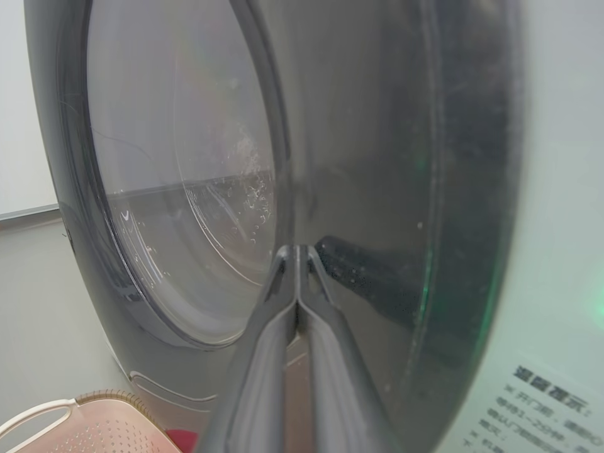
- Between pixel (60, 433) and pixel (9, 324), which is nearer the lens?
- Pixel (60, 433).
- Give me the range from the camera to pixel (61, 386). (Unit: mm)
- About 515 millimeters.
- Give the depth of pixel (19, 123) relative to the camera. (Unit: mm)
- About 814 millimeters.
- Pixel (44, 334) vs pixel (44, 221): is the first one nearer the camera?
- Yep.
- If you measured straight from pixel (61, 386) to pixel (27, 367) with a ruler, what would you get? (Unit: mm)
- About 96 millimeters.
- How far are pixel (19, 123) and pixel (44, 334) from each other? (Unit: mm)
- About 606 millimeters.
